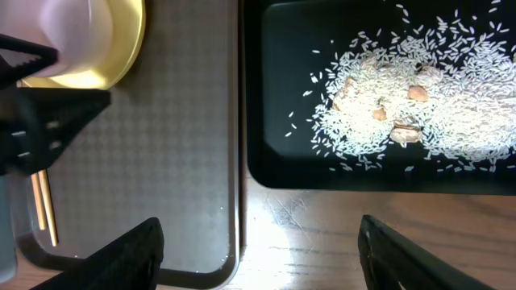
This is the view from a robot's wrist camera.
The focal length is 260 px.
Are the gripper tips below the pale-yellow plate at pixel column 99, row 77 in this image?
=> Yes.
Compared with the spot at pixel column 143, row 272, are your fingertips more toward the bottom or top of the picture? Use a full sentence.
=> The fingertips are nearer the top of the picture than the spot at pixel column 143, row 272.
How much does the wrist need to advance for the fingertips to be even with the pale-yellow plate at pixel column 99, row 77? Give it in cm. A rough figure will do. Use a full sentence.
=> In the pointing direction, the distance still to close between the jaws and the pale-yellow plate at pixel column 99, row 77 is 22 centimeters.
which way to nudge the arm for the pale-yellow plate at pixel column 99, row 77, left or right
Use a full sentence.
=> The side of the gripper that the pale-yellow plate at pixel column 99, row 77 is on is the left.
